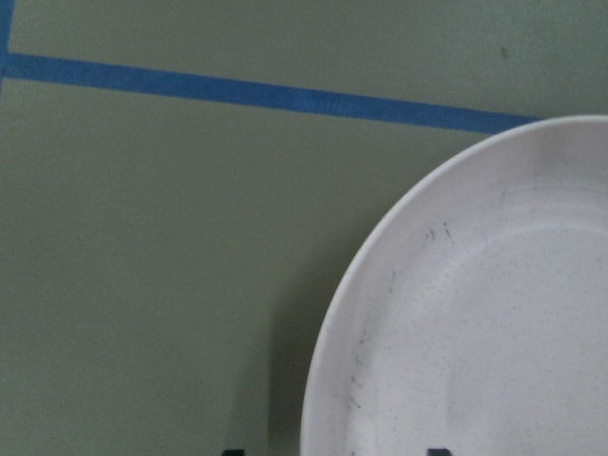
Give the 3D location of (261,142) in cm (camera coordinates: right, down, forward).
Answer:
(-1.7, -3.4, 17.2)

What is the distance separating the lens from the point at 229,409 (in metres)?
0.16

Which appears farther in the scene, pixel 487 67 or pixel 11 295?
pixel 487 67

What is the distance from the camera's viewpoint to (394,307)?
163 millimetres

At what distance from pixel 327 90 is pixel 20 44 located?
0.381 ft

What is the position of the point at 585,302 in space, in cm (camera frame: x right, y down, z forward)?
(11.4, 2.9, 17.8)

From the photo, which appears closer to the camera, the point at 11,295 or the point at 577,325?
the point at 11,295

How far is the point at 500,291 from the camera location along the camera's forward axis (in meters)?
0.17

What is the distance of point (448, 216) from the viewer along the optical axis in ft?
0.54

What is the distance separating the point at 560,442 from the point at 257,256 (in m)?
0.14

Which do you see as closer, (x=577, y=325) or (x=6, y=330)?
(x=6, y=330)

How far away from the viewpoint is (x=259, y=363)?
0.17 meters

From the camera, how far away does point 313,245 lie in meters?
0.17

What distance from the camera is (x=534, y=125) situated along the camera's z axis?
0.518 ft

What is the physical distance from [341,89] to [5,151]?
128 mm

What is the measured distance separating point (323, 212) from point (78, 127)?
0.10 m

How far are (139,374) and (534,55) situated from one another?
0.676ft

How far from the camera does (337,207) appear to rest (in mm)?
174

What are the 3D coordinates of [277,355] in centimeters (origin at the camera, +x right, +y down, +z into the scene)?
(-1.0, 4.8, 16.8)

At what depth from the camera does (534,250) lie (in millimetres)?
177

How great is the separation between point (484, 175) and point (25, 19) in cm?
18.0
